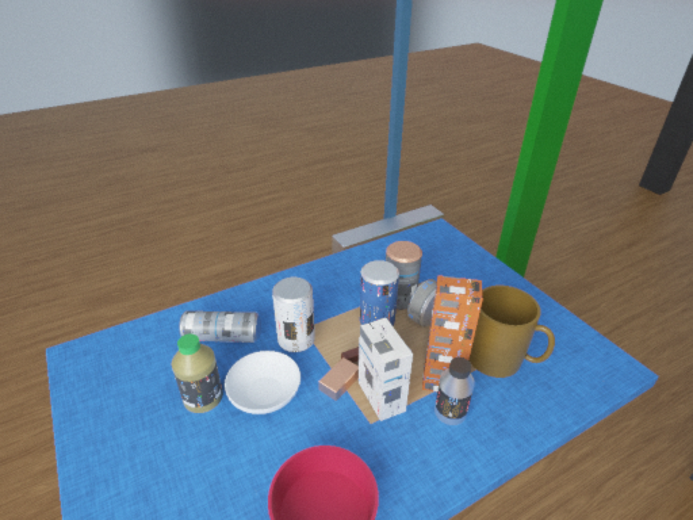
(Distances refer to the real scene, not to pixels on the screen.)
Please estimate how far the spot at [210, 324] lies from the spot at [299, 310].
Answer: 17 cm
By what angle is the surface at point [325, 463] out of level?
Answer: 77°
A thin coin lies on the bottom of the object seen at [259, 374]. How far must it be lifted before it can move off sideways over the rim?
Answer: 3 cm
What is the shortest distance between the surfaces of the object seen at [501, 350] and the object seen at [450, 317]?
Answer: 3 cm
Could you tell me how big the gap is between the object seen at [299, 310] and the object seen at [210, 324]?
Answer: 3 cm
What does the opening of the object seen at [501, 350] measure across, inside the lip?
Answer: 9 cm
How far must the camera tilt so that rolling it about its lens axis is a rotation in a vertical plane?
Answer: 37°
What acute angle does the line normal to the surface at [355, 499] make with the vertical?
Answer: 1°
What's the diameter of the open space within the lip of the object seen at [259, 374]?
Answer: 11 cm
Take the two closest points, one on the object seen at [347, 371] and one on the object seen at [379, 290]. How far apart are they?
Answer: 9 cm
